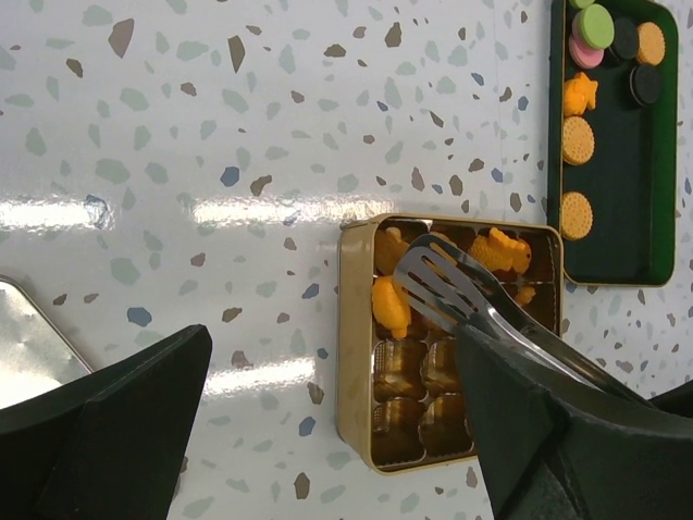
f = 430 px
**Distance of point (x=372, y=275) relative to point (x=355, y=160) (metres)? Leave out the unit.**
0.110

**Estimate how far from the lens point (x=212, y=482) is. Measure in metres. Leave out the unit.**
0.296

**How far into the scene is point (x=504, y=144), counting from the camera (metres)? Leave out the unit.**
0.402

**What's the depth to point (x=355, y=160) (metres)? Leave out the unit.**
0.342

